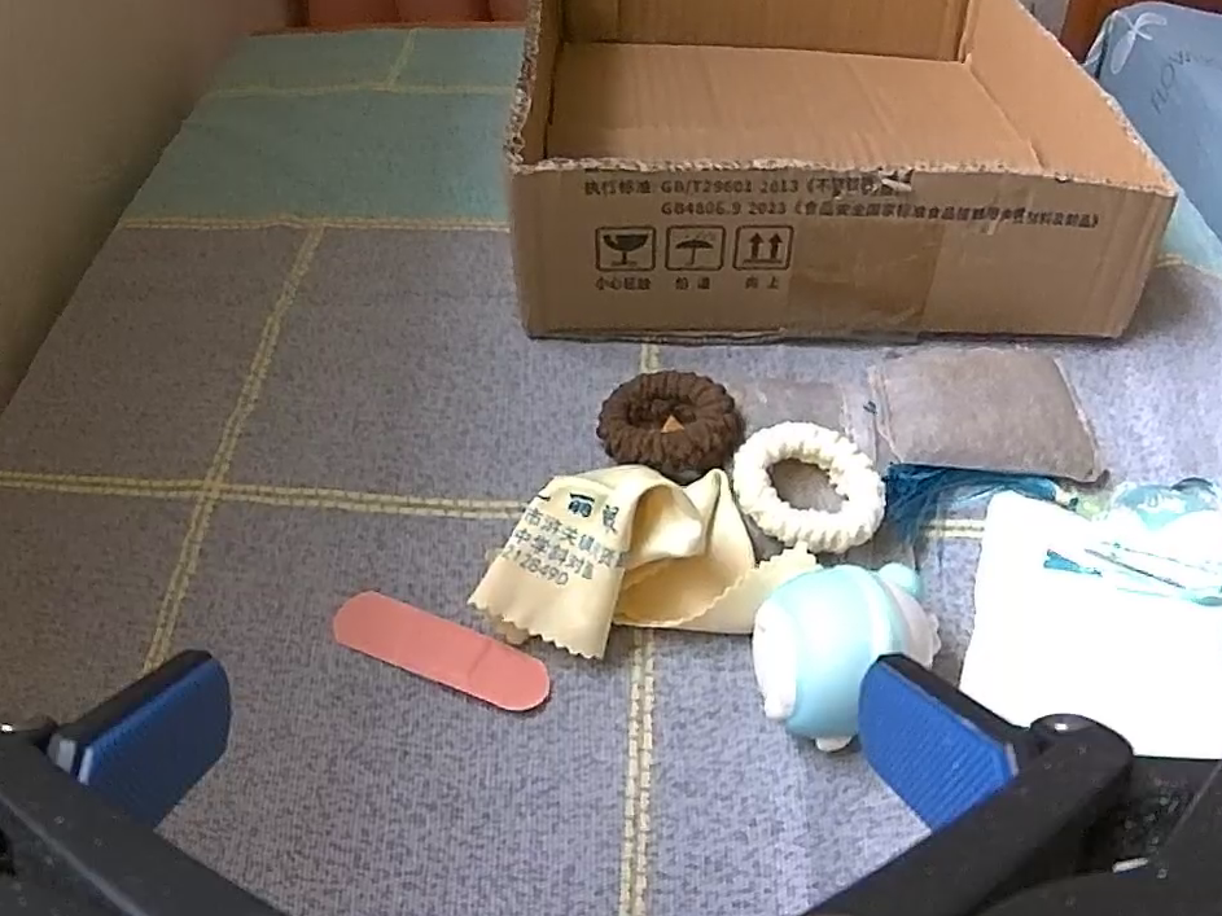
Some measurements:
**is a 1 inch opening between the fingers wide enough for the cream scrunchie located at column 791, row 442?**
No

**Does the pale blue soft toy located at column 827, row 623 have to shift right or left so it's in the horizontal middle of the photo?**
Left

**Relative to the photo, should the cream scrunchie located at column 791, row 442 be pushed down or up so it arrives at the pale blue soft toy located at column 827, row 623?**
Down

